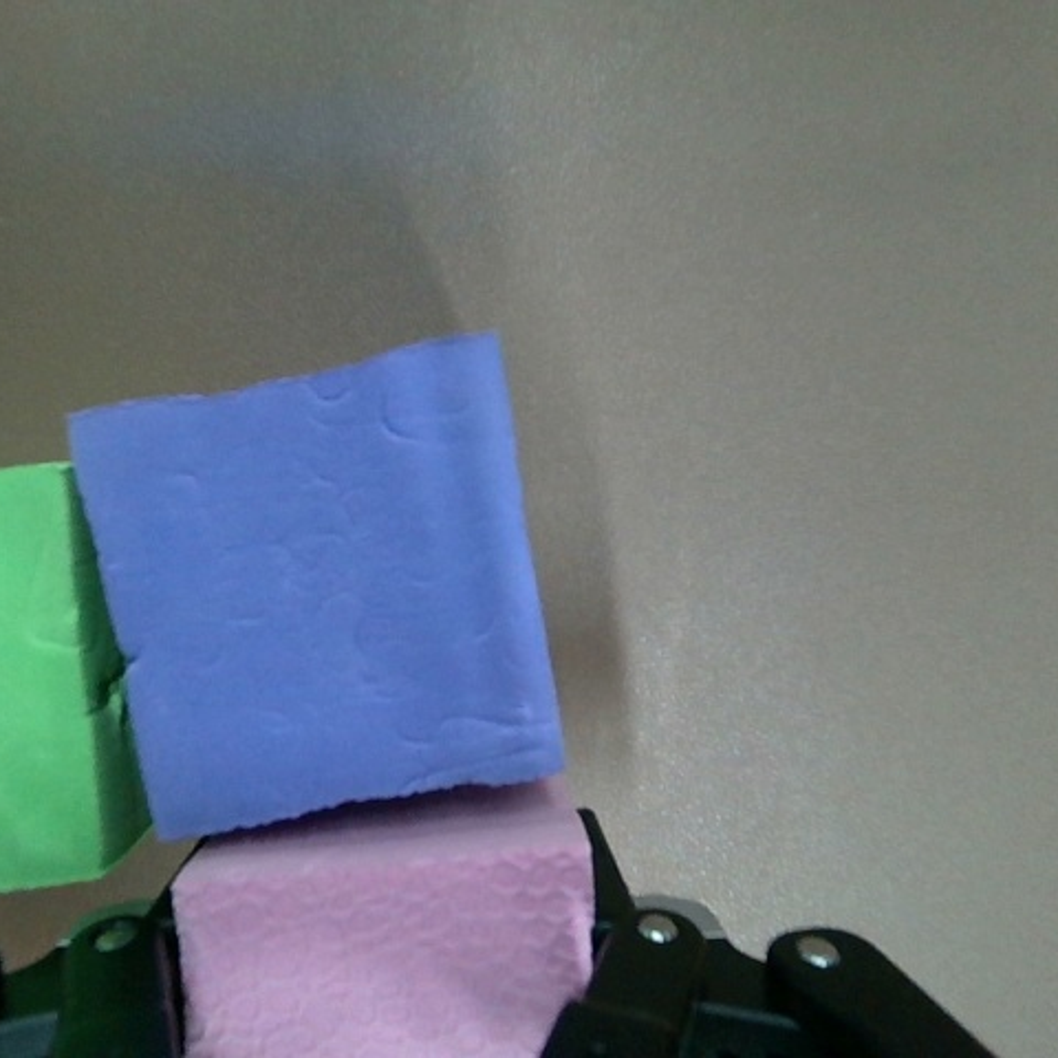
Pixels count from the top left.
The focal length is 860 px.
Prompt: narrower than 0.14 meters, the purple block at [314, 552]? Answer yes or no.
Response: yes

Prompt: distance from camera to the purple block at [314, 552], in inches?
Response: approx. 4.5 inches

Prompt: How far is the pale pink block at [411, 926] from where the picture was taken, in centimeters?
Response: approx. 11.4 centimeters

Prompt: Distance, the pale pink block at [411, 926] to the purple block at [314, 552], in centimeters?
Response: approx. 5.2 centimeters

